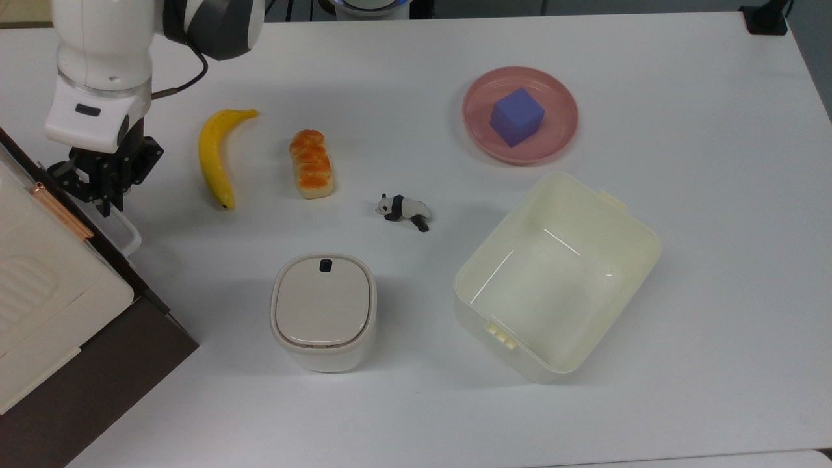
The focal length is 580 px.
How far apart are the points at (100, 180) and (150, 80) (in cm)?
15.7
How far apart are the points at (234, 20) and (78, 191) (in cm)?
28.0
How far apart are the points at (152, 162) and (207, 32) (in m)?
0.213
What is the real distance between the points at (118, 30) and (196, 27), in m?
0.089
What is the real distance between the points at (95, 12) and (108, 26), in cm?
1.5
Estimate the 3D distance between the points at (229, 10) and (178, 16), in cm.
5.2
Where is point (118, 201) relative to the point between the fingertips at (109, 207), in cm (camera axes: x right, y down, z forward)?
1.8, -0.7, -1.2
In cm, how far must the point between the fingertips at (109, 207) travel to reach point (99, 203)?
3.1
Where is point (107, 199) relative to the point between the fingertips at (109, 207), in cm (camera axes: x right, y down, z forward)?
1.4, -0.9, -3.2
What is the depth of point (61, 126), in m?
0.552
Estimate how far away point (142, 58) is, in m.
0.570
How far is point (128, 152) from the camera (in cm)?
65.1
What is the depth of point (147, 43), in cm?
55.8
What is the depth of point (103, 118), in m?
0.568
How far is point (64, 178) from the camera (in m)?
0.650
